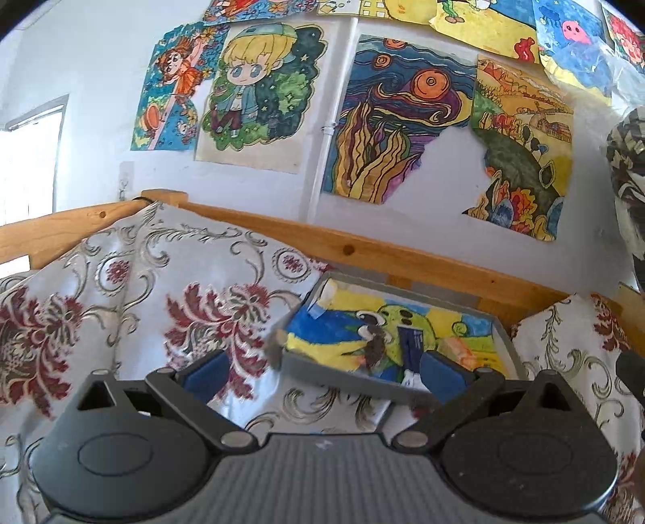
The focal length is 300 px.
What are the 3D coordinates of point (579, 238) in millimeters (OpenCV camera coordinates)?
(584, -96, 496)

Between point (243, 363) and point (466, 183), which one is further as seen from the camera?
point (466, 183)

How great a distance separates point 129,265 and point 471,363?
49.7 cm

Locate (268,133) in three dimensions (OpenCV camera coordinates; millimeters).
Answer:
(-119, -307, 566)

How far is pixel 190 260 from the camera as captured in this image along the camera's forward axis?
1.278 feet

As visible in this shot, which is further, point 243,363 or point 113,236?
point 113,236

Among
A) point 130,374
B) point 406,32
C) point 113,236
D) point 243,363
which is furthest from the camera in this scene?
point 406,32

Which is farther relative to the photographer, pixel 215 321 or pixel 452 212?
pixel 452 212

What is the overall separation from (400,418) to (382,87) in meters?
0.579

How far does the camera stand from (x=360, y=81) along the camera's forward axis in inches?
19.86

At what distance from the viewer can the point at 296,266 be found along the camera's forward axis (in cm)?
47.6

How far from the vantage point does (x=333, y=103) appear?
526mm

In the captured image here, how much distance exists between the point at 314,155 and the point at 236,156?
0.176m

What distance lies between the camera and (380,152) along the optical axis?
54.2cm

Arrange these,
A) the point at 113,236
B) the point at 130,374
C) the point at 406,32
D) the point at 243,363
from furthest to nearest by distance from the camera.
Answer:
1. the point at 406,32
2. the point at 113,236
3. the point at 243,363
4. the point at 130,374

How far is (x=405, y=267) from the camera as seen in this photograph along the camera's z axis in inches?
20.92

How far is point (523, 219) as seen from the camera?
20.51 inches

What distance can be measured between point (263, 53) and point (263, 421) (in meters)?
0.703

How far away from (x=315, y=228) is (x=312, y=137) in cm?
19.3

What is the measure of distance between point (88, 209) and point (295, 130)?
0.435m

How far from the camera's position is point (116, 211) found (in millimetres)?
468

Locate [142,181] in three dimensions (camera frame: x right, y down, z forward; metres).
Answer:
(-0.486, -0.259, 0.653)

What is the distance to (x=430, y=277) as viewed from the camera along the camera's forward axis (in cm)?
52.8
